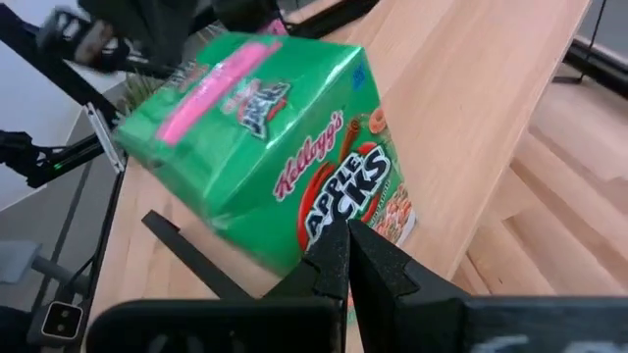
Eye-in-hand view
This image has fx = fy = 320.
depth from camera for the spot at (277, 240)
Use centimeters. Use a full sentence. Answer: The range from the camera to the spot at (277, 240) is 10.4cm.
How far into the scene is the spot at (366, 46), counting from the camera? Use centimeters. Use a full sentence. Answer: Seen from the camera, the spot at (366, 46) lies at a depth of 31.6cm.
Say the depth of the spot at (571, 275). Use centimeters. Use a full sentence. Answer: The spot at (571, 275) lies at roughly 26.8cm from the camera.
